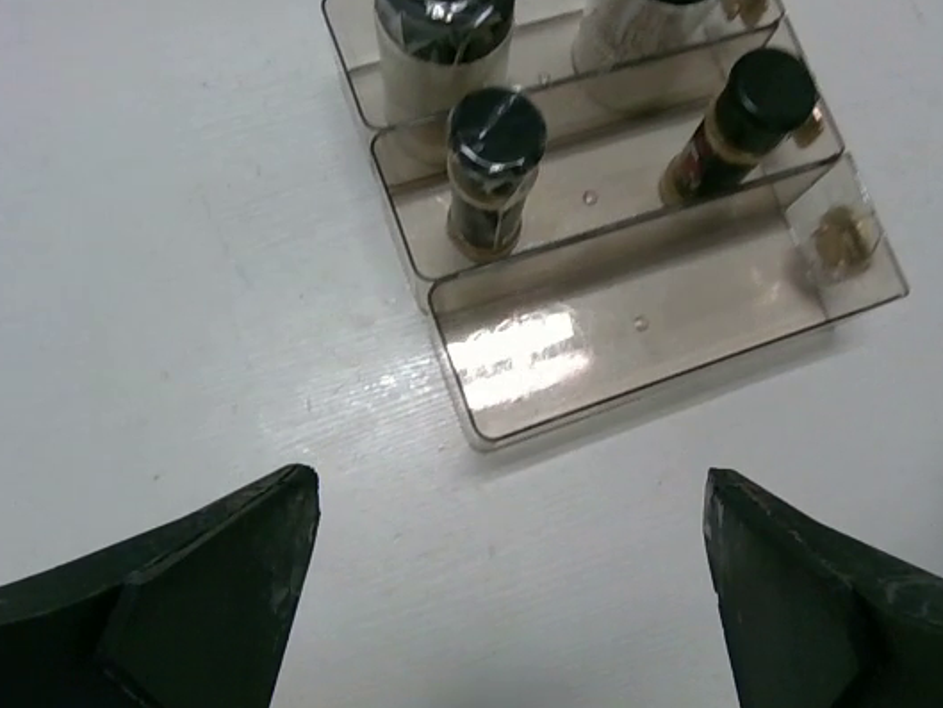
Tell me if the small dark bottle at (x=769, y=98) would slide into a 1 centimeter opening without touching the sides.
no

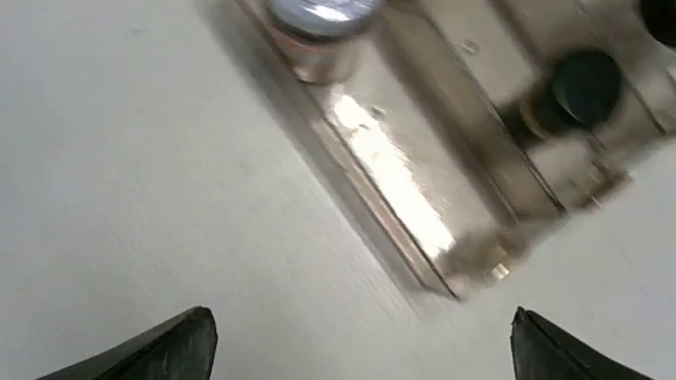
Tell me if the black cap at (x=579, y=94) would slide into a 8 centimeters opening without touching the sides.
yes

